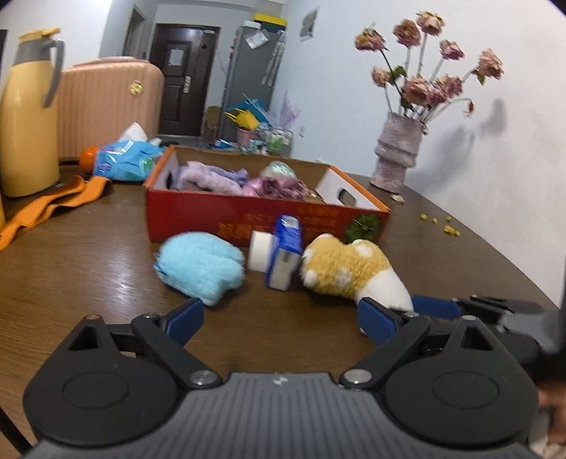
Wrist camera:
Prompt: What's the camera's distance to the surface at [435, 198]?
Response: 815 millimeters

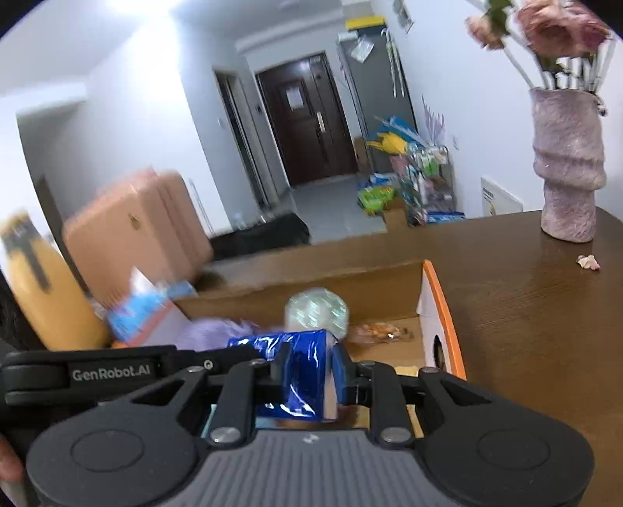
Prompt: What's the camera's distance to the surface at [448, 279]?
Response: 349 millimeters

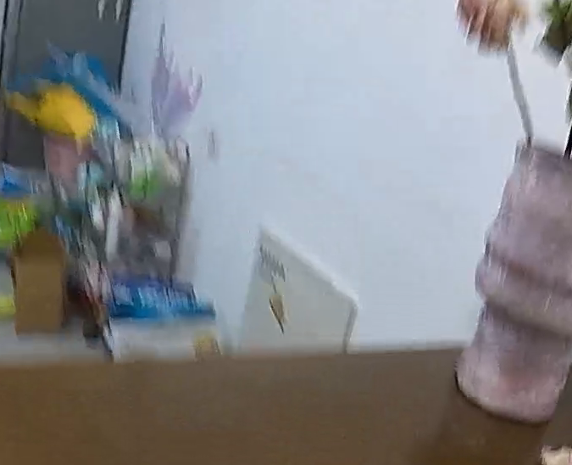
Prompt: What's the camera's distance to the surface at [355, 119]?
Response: 1224 millimeters

